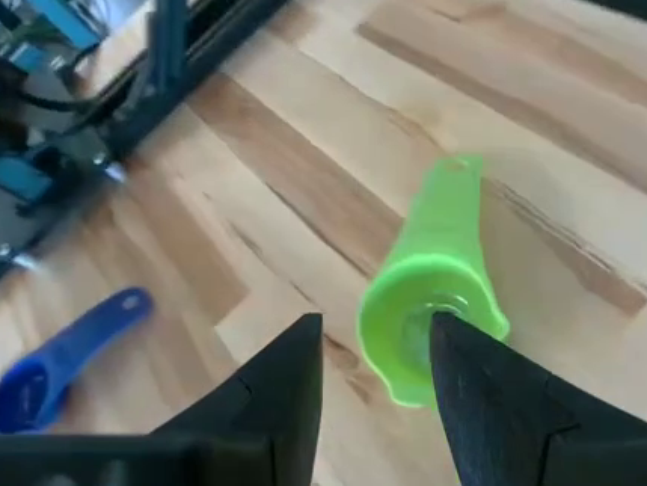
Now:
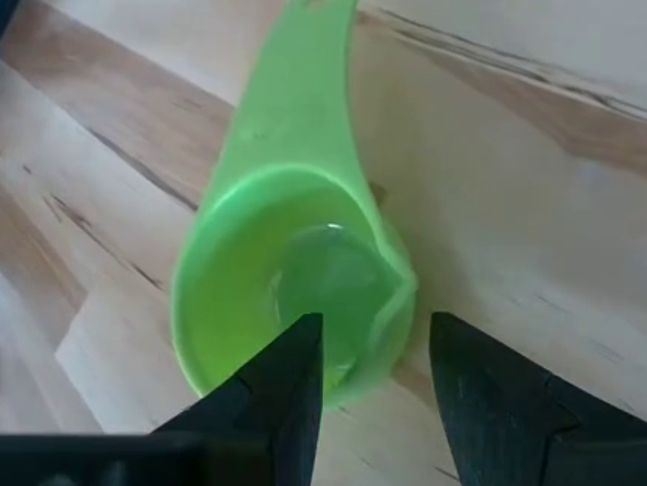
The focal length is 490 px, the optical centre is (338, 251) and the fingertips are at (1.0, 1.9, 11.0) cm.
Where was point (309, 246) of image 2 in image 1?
[439, 304]
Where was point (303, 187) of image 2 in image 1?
[449, 271]
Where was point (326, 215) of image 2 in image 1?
[454, 289]
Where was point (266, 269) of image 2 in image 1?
[412, 311]
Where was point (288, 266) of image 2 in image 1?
[426, 312]
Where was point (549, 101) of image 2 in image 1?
[580, 259]
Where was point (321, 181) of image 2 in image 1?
[462, 271]
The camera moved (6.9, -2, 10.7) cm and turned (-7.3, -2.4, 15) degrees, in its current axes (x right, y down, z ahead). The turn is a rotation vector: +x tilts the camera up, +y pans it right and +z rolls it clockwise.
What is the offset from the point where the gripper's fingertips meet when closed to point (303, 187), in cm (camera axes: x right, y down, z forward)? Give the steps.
Same point in image 1: (449, 271)
Lens distortion: small
With the camera's turn undone = (449, 271) rotated by (7.3, 2.4, -15) degrees = (465, 176)
Disparity in x = 465 - 303 = 162 px
Pixels from centre = 465 - 338 = 127 px
Depth = (focal length × move right - pixels from centre × move ahead) / disparity = (490 × 6.9 - 127 × 10.7) / 162 = (3381 - 1358.9) / 162 = 2022.1 / 162 = 12.5 cm
Right of the camera = (x - centre x) × depth / focal length = (303 - 338) × 12.5 / 490 = -0.9 cm
Down from the camera = (y - centre y) × depth / focal length = (187 - 251) × 12.5 / 490 = -1.6 cm
Offset = (right, down, depth) - fingertips = (-0.9, -1.6, 12.5) - (1.0, 1.9, 11.0) = (-1.9, -3.5, 1.5) cm
Would the fingertips close on that exact spot? no
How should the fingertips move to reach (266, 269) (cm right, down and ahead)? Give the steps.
Same point in image 1: (412, 311)
Lens distortion: small
With the camera's turn undone = (412, 311) rotated by (7.3, 2.4, -15) degrees = (437, 225)
Disparity in x = 437 - 266 = 171 px
Pixels from centre = 437 - 338 = 99 px
Depth = (focal length × move right - pixels from centre × move ahead) / disparity = (490 × 6.9 - 99 × 10.7) / 171 = (3381 - 1059.3) / 171 = 2321.7 / 171 = 13.6 cm
Right of the camera = (x - centre x) × depth / focal length = (266 - 338) × 13.6 / 490 = -2.0 cm
Down from the camera = (y - centre y) × depth / focal length = (269 - 251) × 13.6 / 490 = 0.5 cm
Offset = (right, down, depth) - fingertips = (-2.0, 0.5, 13.6) - (1.0, 1.9, 11.0) = (-3.0, -1.4, 2.6) cm
Would the fingertips close on that exact spot? no
